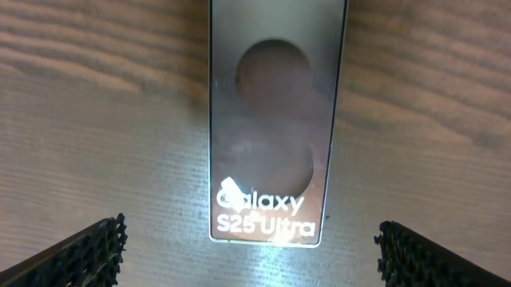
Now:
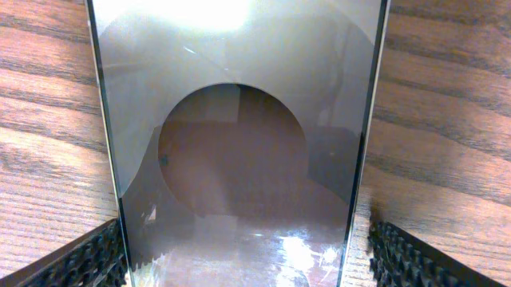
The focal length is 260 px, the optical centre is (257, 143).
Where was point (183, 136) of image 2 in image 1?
[248, 67]
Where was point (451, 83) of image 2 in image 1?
[382, 44]
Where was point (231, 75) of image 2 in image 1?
[275, 35]
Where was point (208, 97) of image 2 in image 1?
[263, 46]
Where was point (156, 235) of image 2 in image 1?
[228, 126]
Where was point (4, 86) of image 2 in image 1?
[151, 43]
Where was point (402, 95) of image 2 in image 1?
[358, 50]
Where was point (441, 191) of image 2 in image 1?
[383, 105]
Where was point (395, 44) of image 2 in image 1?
[353, 24]
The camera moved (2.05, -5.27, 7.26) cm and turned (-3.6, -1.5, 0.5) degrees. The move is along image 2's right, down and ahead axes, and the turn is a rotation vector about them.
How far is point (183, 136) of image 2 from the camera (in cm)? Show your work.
Match in image 1: (248, 67)
Lens distortion: small
Corrected for the turn = (248, 67) rotated by (3.6, 1.5, -0.5) degrees = (254, 49)
Shift in y = 49 - 136 = -87 px
Pixels from centre = 49 - 143 = -94 px
Depth = (focal length × move down - pixels from centre × move ahead) / shift = (260 × (-5.27) - (-94) × 7.26) / (-87) = (-1370.2 - (-682.44)) / (-87) = -687.76 / (-87) = 7.9 cm
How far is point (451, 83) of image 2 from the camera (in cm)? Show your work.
Match in image 1: (382, 44)
Lens distortion: small
Corrected for the turn = (382, 44) rotated by (3.6, 1.5, -0.5) degrees = (393, 22)
Shift in y = 22 - 83 = -61 px
Pixels from centre = 22 - 143 = -121 px
Depth = (focal length × move down - pixels from centre × move ahead) / shift = (260 × (-5.27) - (-121) × 7.26) / (-61) = (-1370.2 - (-878.46)) / (-61) = -491.74 / (-61) = 8.1 cm
